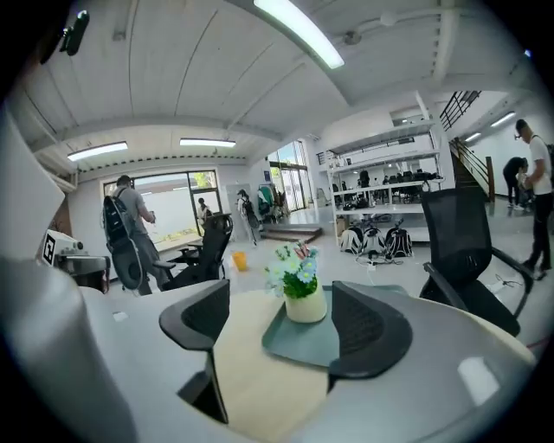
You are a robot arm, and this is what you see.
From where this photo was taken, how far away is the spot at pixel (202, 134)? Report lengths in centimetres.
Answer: 243.4 centimetres
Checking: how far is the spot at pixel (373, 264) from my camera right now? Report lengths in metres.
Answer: 1.439 metres
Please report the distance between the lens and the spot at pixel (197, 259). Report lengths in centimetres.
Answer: 181.1 centimetres
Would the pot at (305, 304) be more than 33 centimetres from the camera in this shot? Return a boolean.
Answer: false
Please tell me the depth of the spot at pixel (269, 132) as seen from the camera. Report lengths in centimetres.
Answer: 299.6 centimetres
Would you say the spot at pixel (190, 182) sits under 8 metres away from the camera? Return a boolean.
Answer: true
